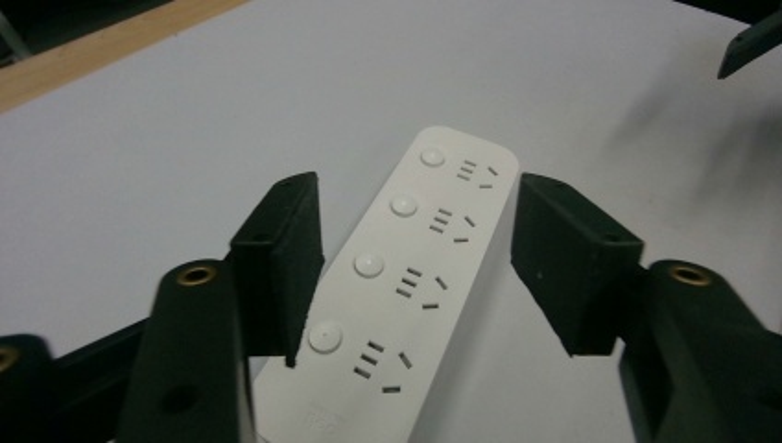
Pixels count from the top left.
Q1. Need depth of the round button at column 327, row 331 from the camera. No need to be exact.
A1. ~18 centimetres

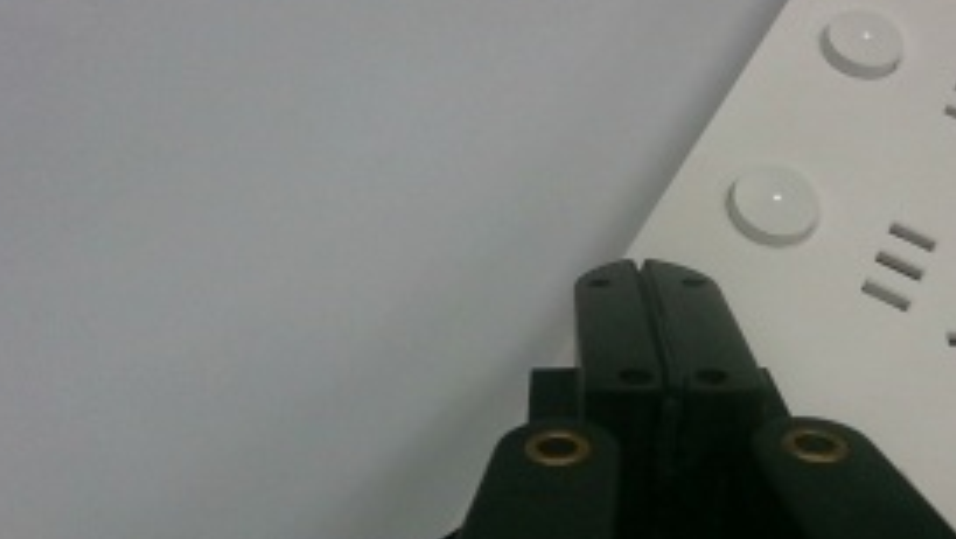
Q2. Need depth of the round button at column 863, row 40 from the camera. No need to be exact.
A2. ~14 centimetres

